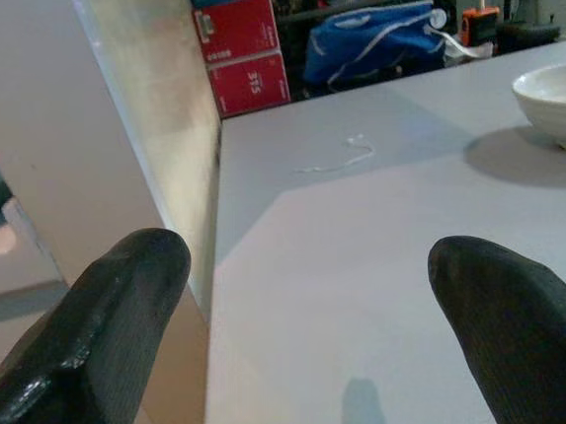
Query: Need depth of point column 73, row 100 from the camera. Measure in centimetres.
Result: The distance from the camera to point column 73, row 100 is 24.0 centimetres.
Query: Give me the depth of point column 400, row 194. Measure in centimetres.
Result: Point column 400, row 194 has a depth from the camera of 39.6 centimetres.
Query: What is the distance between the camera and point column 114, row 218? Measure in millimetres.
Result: The estimated depth of point column 114, row 218 from the camera is 281 millimetres.
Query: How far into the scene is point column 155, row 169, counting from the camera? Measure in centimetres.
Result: Measured from the camera, point column 155, row 169 is 29.4 centimetres away.
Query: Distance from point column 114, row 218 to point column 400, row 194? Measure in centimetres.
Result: Point column 114, row 218 lies at a distance from point column 400, row 194 of about 26.1 centimetres.
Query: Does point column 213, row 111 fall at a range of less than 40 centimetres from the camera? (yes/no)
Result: no
